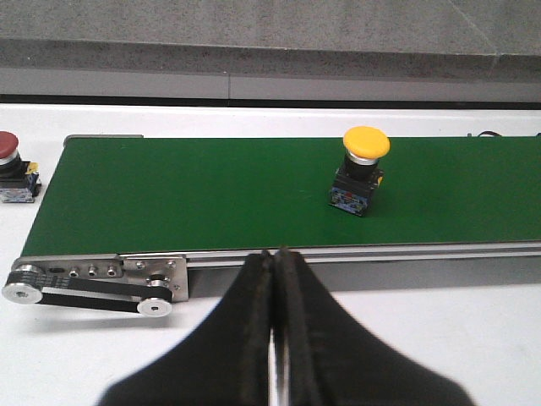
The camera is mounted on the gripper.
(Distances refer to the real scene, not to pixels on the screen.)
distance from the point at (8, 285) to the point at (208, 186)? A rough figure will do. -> Approximately 17 centimetres.
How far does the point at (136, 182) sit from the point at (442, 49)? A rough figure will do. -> Approximately 45 centimetres.
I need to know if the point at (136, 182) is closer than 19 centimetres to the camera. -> No.
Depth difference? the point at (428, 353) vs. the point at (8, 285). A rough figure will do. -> Approximately 6 centimetres.
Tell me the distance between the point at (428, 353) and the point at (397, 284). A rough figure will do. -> Approximately 7 centimetres.
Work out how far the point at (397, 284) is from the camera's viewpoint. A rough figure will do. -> Approximately 41 centimetres.
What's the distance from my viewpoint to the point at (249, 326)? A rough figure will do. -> Approximately 8 centimetres.
